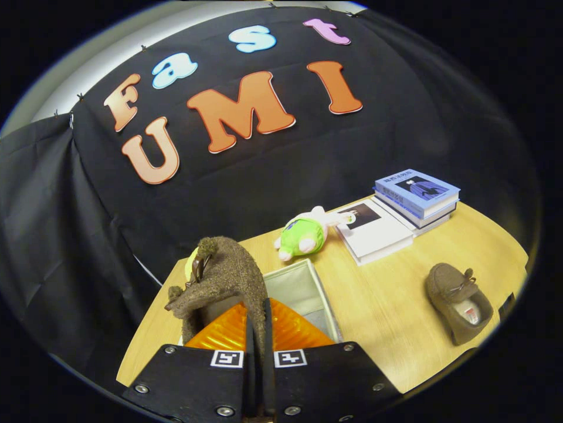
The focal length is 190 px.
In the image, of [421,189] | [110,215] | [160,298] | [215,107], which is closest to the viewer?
[421,189]

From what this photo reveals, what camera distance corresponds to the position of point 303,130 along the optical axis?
26.61 inches

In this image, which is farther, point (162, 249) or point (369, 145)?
point (162, 249)

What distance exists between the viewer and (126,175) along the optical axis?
2.183 ft

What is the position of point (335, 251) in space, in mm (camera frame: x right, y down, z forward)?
(149, 121, 498)

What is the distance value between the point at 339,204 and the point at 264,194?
327 millimetres

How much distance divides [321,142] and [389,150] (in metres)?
0.327

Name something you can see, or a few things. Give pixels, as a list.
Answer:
- brown shoe (449, 290)
- open storage box (316, 288)

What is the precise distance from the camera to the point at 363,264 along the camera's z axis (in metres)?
0.415

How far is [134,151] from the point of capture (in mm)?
629

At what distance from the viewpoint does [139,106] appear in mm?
546

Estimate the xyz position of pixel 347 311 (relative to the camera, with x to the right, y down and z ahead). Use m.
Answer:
(0.134, 0.216, 0.310)

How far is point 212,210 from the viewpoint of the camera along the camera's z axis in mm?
777

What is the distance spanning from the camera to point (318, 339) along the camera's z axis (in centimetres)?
8.1

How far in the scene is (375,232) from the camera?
0.460 meters

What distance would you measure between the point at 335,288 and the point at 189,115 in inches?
32.26

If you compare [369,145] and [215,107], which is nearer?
[215,107]

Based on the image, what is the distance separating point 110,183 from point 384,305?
116.5 cm
